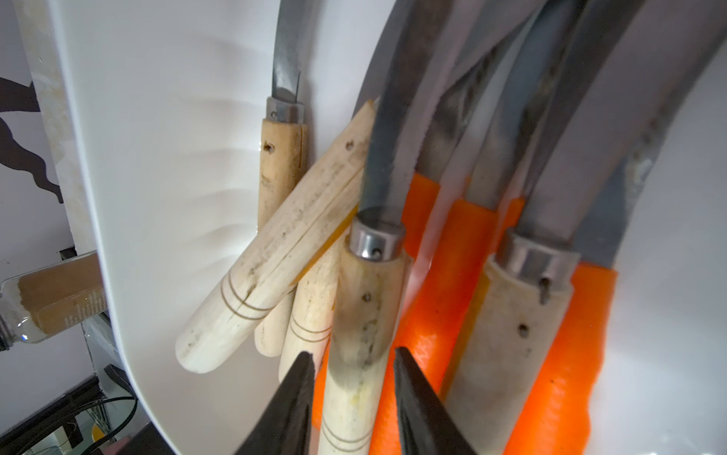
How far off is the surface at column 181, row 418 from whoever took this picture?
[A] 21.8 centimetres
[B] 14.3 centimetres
B
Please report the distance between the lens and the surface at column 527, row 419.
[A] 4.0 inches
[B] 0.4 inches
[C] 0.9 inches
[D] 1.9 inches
A
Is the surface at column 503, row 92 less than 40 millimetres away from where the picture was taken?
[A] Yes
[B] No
B
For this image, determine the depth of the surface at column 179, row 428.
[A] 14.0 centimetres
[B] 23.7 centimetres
A
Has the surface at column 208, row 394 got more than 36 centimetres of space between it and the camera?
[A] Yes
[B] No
B
